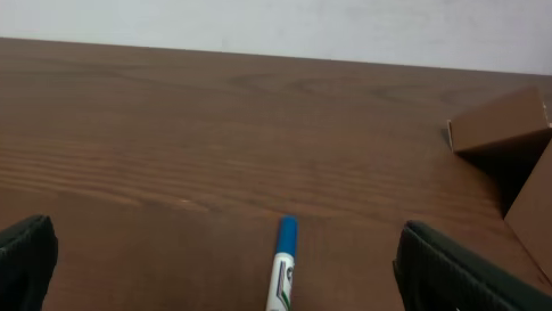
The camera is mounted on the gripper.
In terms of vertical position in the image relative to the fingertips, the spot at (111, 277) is further down.
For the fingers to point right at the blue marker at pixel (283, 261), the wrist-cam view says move down.
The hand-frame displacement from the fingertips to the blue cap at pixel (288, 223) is 5.3 cm to the right, 14.9 cm down and 16.1 cm forward.
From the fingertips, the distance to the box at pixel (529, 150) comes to 36.0 cm.
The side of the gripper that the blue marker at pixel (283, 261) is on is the right.
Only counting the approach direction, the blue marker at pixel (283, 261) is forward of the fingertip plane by 12.0 cm.
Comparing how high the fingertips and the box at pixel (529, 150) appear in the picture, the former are lower.
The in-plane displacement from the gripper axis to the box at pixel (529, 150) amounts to 27.4 cm to the right and 10.8 cm down.
